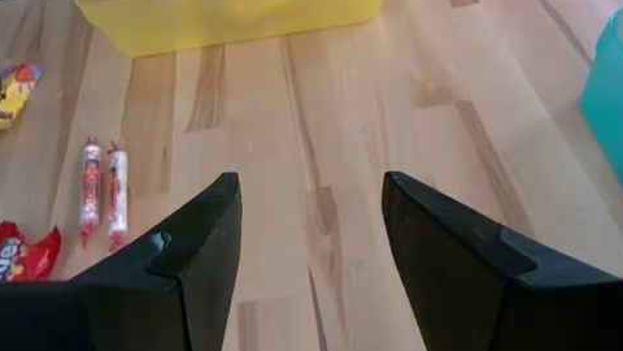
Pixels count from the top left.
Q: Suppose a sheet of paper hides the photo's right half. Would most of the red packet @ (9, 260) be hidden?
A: no
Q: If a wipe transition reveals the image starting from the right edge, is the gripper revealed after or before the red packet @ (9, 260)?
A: before
